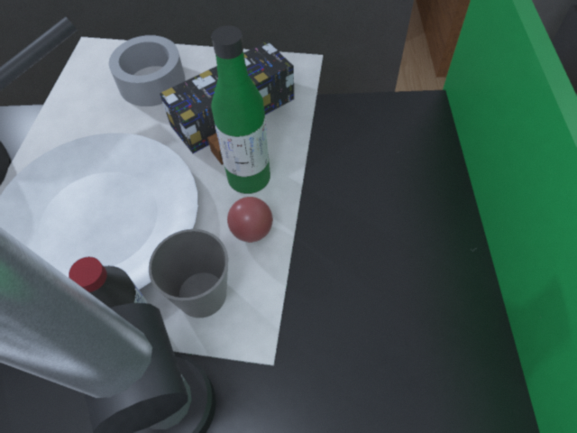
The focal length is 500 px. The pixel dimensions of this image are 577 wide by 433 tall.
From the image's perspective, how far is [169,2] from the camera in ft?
3.294

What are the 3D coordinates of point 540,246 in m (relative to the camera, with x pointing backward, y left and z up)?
(-0.488, -0.249, -0.030)

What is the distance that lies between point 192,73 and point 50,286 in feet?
1.982

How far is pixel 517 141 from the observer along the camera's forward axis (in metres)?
0.531

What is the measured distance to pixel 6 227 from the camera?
63.1cm

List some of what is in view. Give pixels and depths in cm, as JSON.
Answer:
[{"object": "cup", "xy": [191, 271], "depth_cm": 59.6}, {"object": "bottle", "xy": [239, 115], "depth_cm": 54.6}, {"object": "plate", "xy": [101, 202], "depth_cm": 66.2}]

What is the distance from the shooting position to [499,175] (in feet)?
1.903

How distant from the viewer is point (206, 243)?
55.5 centimetres

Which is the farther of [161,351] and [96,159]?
[96,159]

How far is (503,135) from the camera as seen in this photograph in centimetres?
56.4

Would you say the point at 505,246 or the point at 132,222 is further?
the point at 132,222

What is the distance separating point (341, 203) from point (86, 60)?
0.499 metres

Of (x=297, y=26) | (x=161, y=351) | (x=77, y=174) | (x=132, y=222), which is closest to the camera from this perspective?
(x=161, y=351)

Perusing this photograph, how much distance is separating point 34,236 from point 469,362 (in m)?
0.548

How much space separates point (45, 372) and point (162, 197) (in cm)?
39.5

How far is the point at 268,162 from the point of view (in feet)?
2.127

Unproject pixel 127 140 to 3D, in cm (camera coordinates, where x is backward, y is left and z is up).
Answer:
(-70.0, 22.7, 10.8)

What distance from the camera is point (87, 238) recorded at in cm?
63.3
